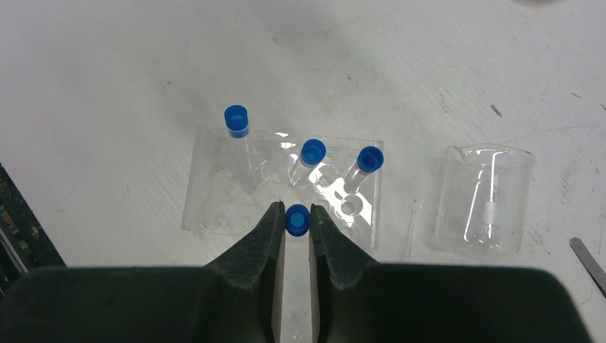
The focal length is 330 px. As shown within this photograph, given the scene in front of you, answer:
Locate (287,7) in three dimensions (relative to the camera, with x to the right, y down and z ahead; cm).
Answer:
(-1.3, -14.5, 28.7)

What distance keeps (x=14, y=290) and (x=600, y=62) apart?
385 mm

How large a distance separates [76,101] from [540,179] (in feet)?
1.27

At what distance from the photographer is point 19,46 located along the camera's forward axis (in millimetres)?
285

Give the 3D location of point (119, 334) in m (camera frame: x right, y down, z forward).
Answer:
(-0.017, 0.015, 0.029)

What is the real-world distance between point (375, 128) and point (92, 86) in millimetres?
242

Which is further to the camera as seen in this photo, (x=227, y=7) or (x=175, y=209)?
(x=227, y=7)

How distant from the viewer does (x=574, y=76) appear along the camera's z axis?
0.27 meters

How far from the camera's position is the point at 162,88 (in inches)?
10.86

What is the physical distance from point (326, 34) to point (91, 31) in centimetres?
20.8

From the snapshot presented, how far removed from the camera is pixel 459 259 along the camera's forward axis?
0.25 meters

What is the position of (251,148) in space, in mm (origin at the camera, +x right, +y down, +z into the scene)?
(-42, -18, 265)

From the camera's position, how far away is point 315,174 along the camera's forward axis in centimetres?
26.0

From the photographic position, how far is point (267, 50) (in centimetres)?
28.0

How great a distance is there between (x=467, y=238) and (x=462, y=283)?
0.25 m

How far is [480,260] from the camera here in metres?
0.25

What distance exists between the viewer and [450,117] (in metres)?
0.27

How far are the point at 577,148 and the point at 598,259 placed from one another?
87mm

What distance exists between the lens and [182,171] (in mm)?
262

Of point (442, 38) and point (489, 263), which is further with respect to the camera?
point (442, 38)

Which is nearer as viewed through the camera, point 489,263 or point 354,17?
point 489,263
